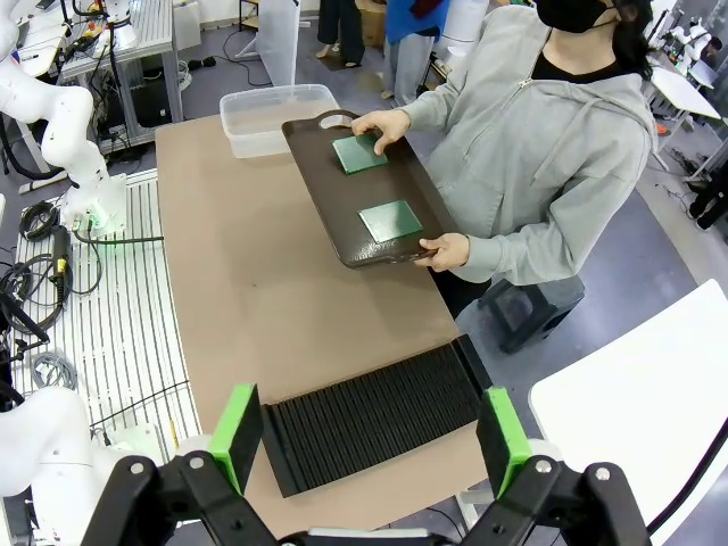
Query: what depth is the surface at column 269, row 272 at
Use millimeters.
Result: 911 millimeters
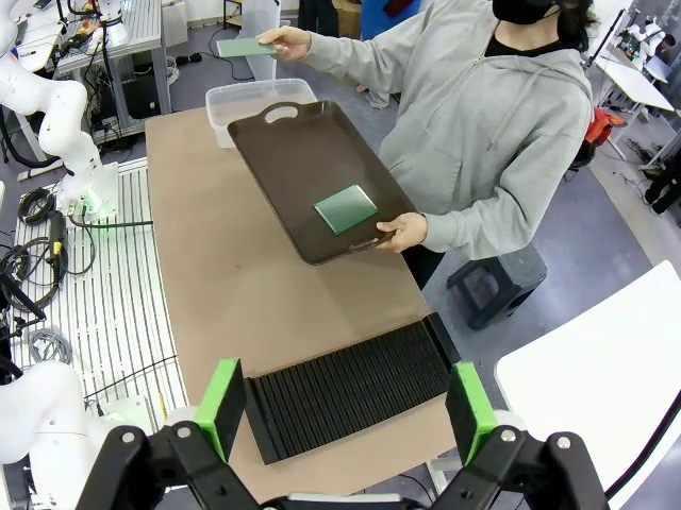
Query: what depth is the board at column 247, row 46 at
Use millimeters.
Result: 754 millimeters
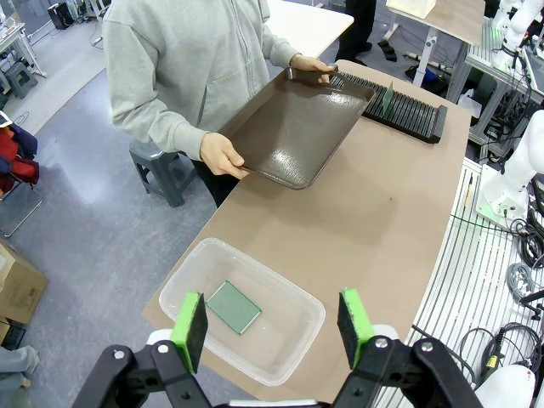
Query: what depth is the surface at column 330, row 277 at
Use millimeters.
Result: 732 millimeters
